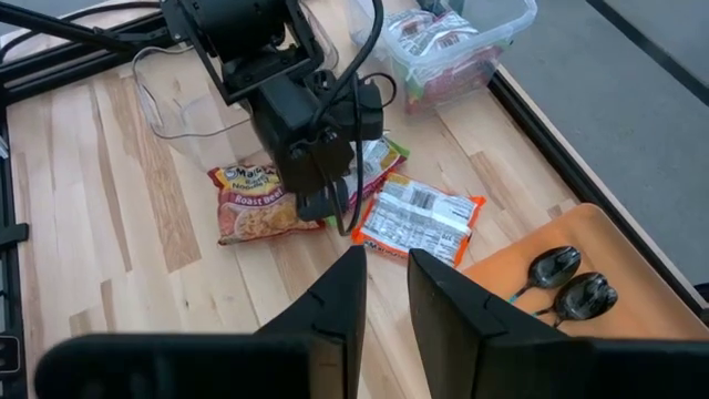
> Please tell me the depth of the spot at pixel (124, 280) as seen from the camera. (Unit: millimetres)
473
> What is the distance between the camera and the spot at pixel (525, 340), in millimetres?
56
> Is the spot at pixel (257, 108) nearer than 120 mm to the camera or not? Return a boolean.
False
> Does the spot at pixel (591, 51) fall at a range of less than 4000 mm from the camera? Return a boolean.
True
> What depth does the camera see the spot at pixel (261, 88) at, in millimetres?
271
> What's the camera's distance to the spot at pixel (101, 41), in millimetres?
584
